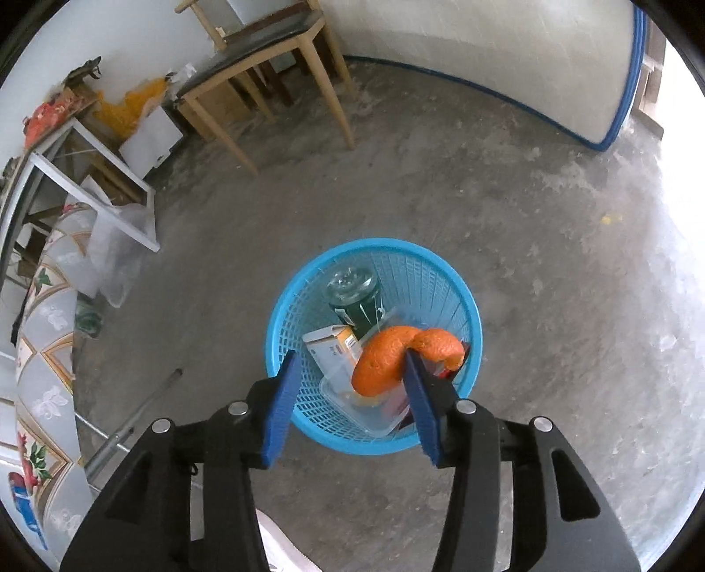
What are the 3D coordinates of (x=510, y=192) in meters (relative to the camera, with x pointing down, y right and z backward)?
(-0.225, 0.371, -0.515)

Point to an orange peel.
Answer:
[387, 361]

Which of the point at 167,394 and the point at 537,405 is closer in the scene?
the point at 537,405

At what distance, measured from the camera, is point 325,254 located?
1.125ft

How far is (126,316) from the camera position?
815 mm

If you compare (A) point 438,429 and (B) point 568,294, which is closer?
(A) point 438,429

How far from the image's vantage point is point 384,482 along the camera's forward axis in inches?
15.14

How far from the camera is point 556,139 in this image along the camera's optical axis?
20.72 inches

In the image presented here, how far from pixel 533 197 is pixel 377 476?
665mm

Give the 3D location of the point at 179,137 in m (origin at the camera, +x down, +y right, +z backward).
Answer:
(-0.896, -0.994, -1.173)

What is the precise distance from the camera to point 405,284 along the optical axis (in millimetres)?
320

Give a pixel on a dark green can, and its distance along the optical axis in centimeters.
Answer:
(354, 299), 30.8 centimeters

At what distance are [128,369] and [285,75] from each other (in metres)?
1.69

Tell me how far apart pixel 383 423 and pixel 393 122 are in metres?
0.81

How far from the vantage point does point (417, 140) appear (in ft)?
2.17

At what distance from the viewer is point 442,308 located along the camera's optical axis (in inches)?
11.76

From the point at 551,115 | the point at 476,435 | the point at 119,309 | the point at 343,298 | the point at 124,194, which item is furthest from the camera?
the point at 124,194

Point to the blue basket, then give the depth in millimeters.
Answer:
(445, 282), 284 millimeters

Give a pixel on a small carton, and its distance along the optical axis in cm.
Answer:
[330, 347], 33.1 cm

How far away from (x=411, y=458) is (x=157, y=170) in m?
1.89

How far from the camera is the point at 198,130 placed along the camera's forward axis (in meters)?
1.04

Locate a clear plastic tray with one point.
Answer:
(374, 414)
